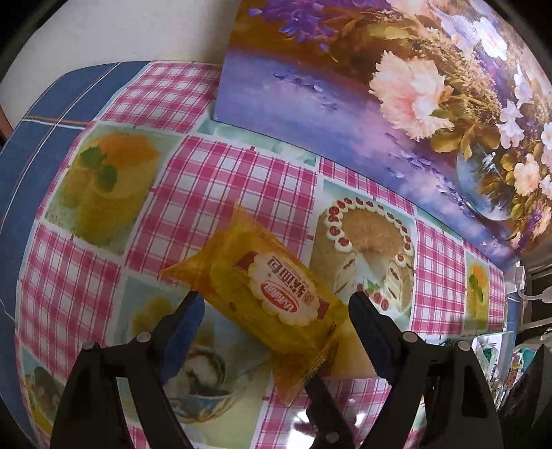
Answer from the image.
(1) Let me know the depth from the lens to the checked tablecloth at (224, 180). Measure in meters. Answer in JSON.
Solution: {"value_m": 0.159}
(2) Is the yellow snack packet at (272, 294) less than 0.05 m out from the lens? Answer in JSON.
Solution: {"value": false}
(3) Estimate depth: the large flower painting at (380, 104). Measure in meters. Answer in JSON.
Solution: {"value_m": 0.131}
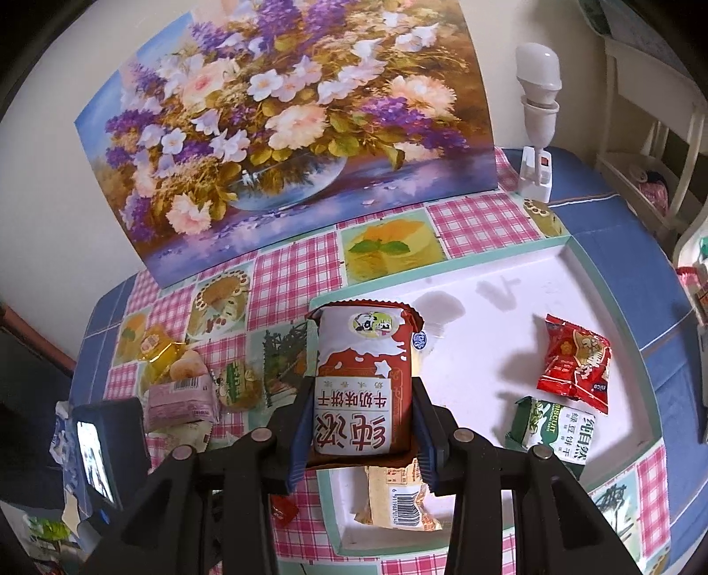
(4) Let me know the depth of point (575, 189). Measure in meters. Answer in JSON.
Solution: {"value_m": 0.291}
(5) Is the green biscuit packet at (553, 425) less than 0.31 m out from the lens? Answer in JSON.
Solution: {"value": true}
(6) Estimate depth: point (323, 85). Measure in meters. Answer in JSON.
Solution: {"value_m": 0.233}
